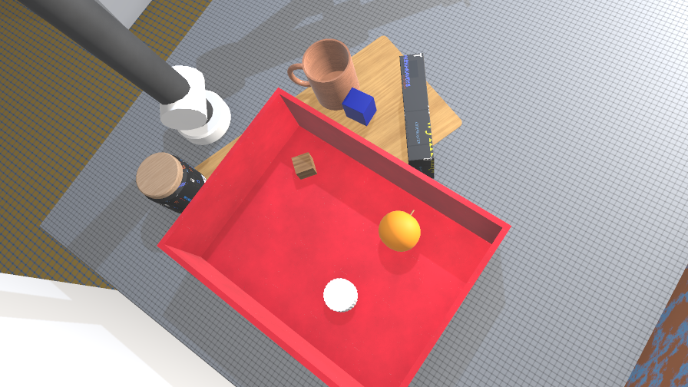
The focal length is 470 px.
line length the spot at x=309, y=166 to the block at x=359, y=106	129mm
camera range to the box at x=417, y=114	710mm
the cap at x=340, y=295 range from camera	717mm
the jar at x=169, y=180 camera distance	742mm
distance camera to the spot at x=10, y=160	2114mm
